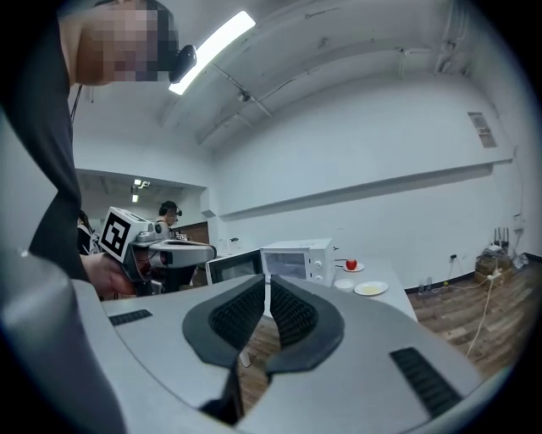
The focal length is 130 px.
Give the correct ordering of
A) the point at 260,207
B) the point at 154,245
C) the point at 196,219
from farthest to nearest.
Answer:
the point at 196,219 → the point at 260,207 → the point at 154,245

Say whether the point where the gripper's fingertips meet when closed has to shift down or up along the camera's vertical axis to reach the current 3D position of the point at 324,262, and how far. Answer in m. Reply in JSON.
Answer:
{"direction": "down", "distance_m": 0.181}

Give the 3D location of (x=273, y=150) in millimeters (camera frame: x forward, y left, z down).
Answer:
(1953, -84, -1035)

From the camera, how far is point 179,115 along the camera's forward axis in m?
1.776

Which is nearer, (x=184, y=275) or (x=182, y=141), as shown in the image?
(x=184, y=275)

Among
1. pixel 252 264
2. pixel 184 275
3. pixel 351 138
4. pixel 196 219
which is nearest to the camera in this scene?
pixel 184 275

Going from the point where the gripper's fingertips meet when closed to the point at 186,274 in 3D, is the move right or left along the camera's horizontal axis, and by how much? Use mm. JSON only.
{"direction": "left", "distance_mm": 152}

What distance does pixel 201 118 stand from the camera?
2.010 metres

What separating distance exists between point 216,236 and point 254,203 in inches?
50.28

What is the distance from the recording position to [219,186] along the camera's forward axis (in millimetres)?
2737

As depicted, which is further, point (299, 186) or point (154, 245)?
point (299, 186)

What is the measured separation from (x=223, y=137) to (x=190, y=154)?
83.2 centimetres

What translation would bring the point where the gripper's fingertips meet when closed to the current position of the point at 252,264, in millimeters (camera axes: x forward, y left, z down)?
(676, 95, 265)

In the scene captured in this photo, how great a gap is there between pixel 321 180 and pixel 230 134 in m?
2.178

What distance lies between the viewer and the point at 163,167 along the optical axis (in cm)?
193.5

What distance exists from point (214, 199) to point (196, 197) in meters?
1.176

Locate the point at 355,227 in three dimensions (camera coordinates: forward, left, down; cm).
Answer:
(143.5, -109.2, 17.0)

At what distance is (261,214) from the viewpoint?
7.355 feet

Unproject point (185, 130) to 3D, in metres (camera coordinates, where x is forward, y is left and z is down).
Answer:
(2.197, 1.822, -1.830)

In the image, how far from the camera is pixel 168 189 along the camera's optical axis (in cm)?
465.2

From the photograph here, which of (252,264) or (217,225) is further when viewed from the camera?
(217,225)

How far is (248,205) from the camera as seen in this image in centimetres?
224.8

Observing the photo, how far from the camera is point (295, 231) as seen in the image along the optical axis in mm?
1899

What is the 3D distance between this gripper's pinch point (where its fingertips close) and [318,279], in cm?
59.8

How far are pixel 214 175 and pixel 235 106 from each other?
160.3 cm

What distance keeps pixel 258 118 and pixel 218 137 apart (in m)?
1.018

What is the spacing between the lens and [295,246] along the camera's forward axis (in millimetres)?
750
